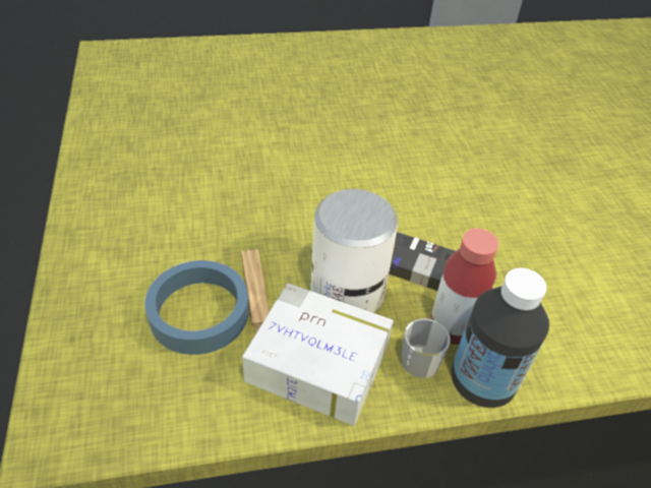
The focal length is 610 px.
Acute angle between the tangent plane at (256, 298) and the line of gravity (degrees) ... 90
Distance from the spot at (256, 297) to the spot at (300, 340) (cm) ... 8.9
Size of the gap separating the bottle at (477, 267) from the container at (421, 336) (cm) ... 1.3
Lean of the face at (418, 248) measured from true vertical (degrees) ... 90
